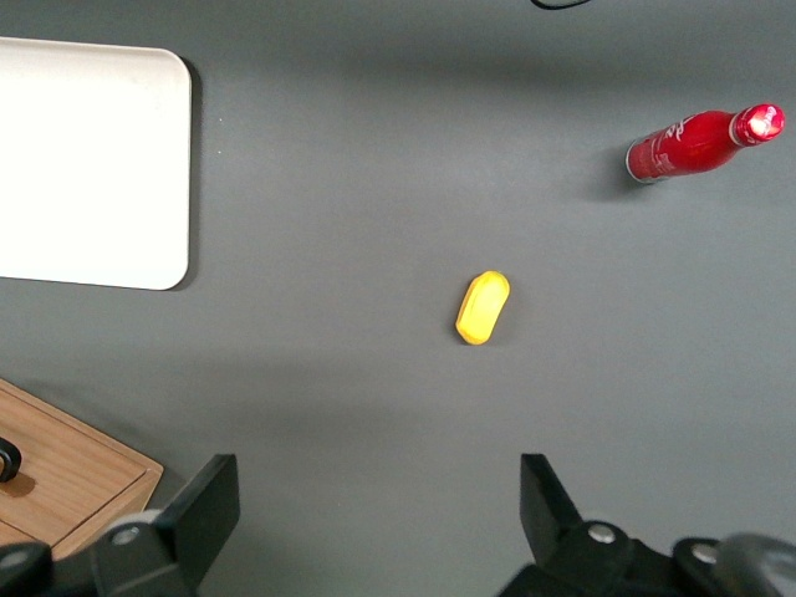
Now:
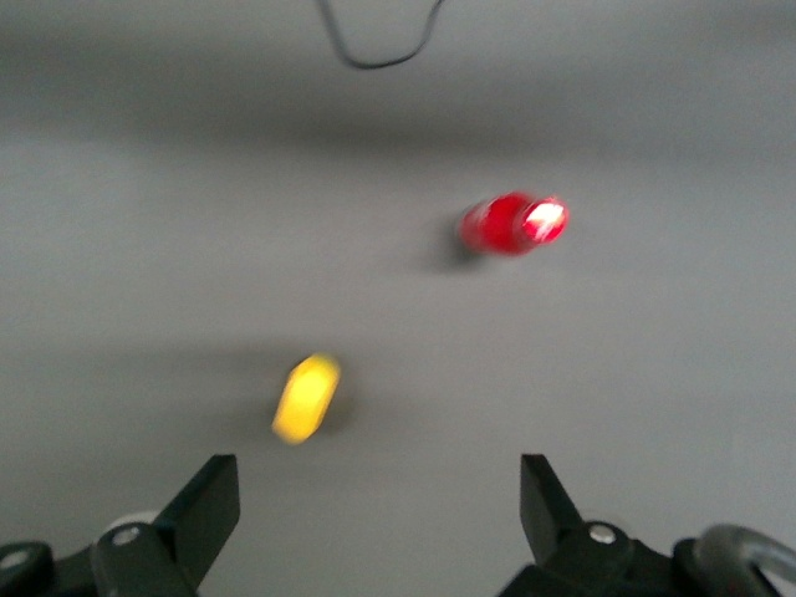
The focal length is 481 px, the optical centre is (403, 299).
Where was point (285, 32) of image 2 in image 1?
out of view
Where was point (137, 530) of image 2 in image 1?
on the gripper
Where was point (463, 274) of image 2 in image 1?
[627, 202]
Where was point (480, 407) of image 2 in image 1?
[634, 328]
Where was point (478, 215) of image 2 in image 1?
[668, 136]
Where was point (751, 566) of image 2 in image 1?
on the gripper
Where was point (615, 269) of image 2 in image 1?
[774, 203]
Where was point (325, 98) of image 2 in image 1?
[512, 36]
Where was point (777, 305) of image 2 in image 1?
out of view
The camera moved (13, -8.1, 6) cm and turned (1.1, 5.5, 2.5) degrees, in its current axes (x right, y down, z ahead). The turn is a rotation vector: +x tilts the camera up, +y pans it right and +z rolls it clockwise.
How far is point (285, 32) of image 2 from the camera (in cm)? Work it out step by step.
Match in image 1: out of view, so can't triangulate
Depth by eye ≈ 45.4 cm
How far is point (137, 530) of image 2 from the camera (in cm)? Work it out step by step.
Match in image 1: it moves with the camera, so can't triangulate
Depth by eye ≈ 9.9 cm
